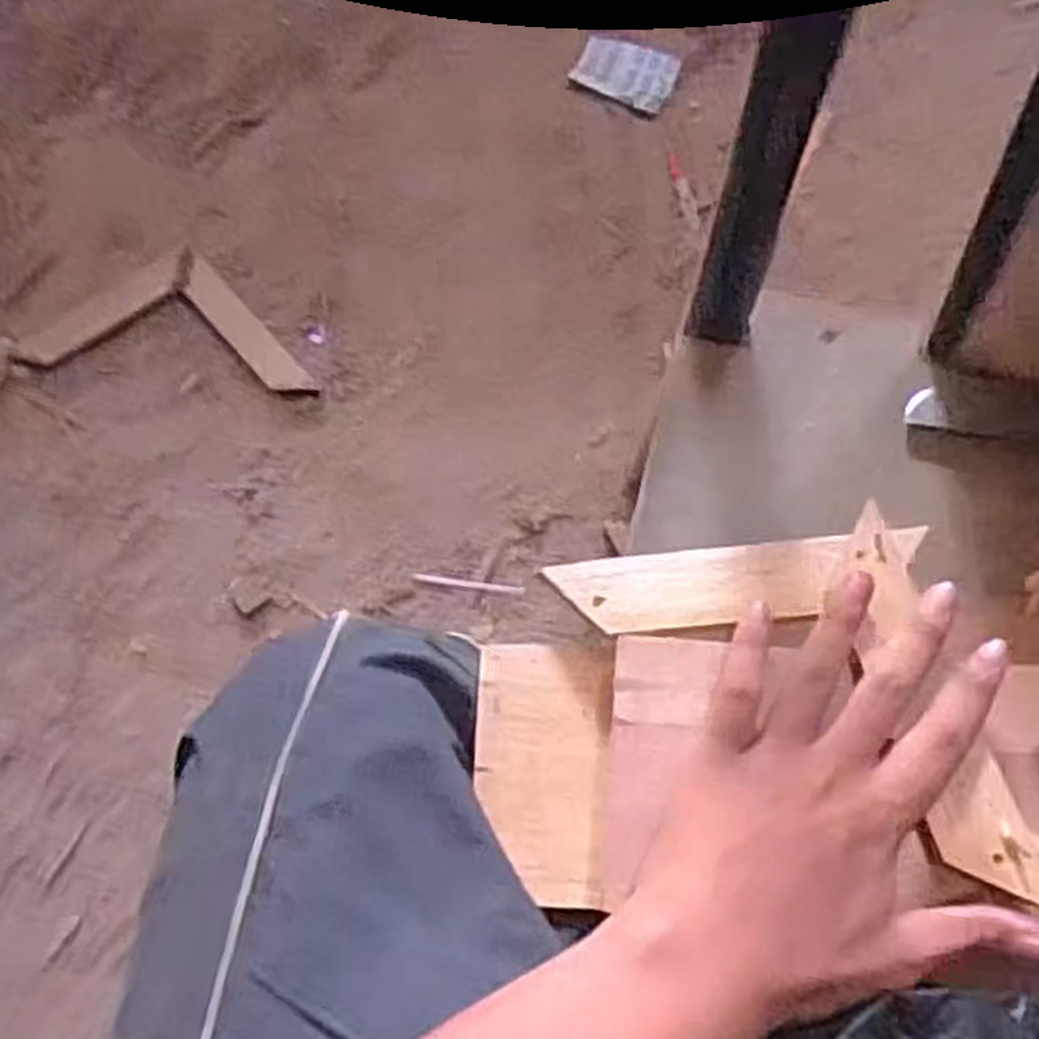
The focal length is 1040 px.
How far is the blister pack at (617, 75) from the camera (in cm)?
104.7
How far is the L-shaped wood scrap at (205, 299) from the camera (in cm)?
95.6
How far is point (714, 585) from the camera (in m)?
0.443
